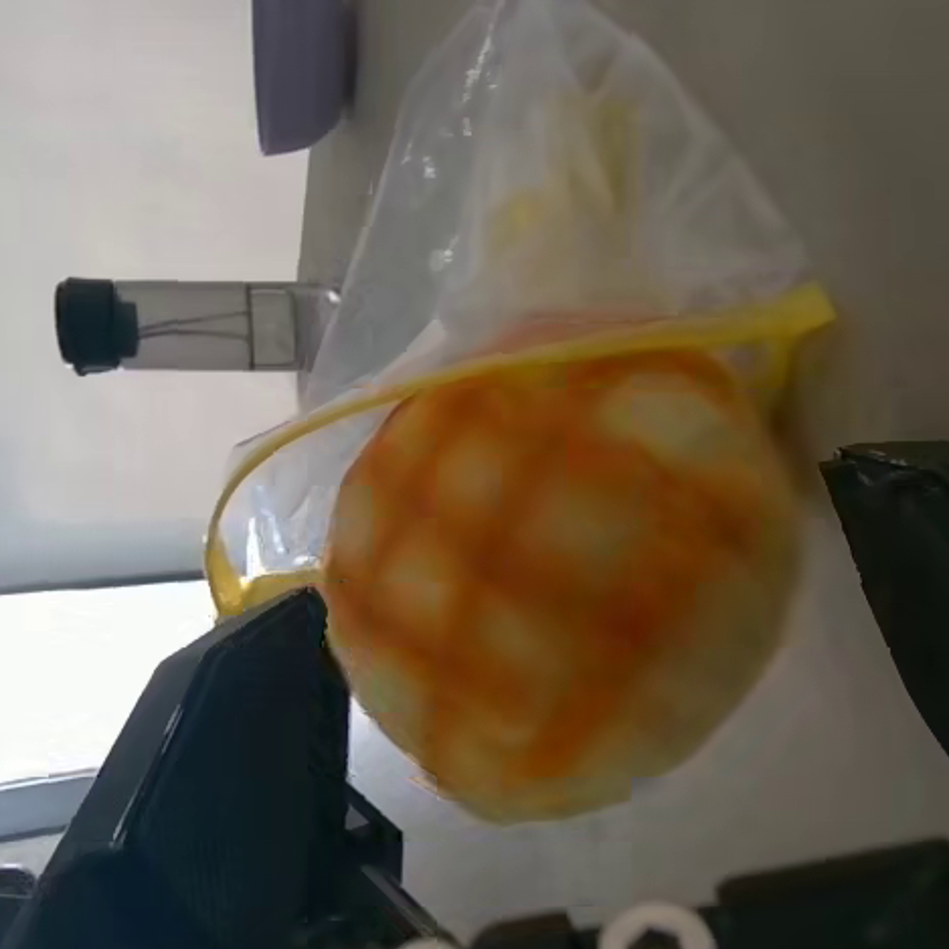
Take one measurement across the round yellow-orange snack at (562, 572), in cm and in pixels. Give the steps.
True span ~ 5.4 cm
Edges: (528, 369), (601, 804)
Span in the image = sqrt((601 - 528)**2 + (804 - 369)**2) = 441 px
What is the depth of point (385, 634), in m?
0.100
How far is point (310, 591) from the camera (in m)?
0.100
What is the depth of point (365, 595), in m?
0.103
